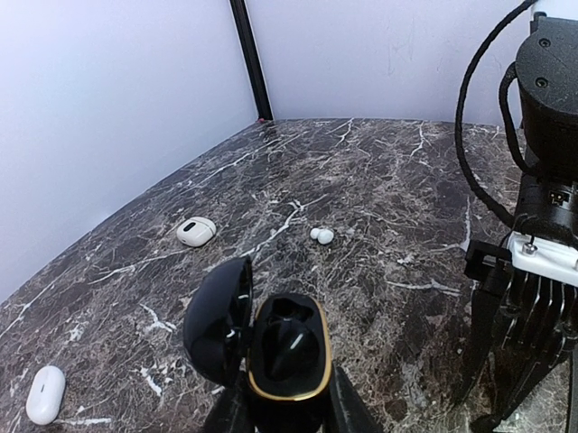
Query: how far is pixel (x=209, y=95) from pixel (x=437, y=204) in real life
Report lengths in inches.
Result: 24.8 inches
Query: how far is pixel (x=268, y=373) from pixel (x=546, y=151) in real life
Report lengths in inches.
Result: 6.8 inches
Query: how far is pixel (x=359, y=134) from pixel (x=27, y=351) in real life
Report lengths in inches.
Result: 26.7 inches
Query: Tell me the distance between the camera and pixel (x=359, y=134). Report lengths in inches.
Result: 23.9 inches
Query: What distance is pixel (x=243, y=140) from the camera at in inches?
Result: 29.3 inches
Query: Looking at this photo, is pixel (x=268, y=373) farther from the camera than pixel (x=209, y=95)? True or false?
Result: False
Query: Looking at this photo, what's the depth of pixel (x=437, y=204) in inches?
Result: 14.0 inches
